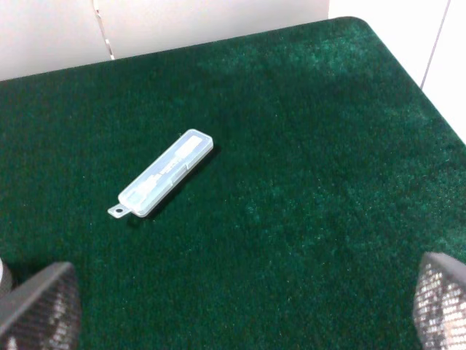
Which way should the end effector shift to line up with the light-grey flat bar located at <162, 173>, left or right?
The light-grey flat bar located at <162, 173>? left.
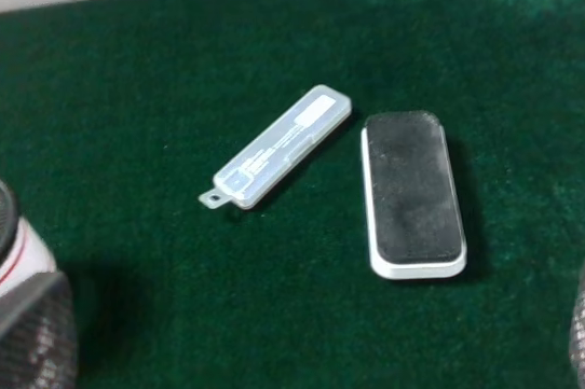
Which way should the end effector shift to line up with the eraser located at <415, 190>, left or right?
The eraser located at <415, 190>? right.
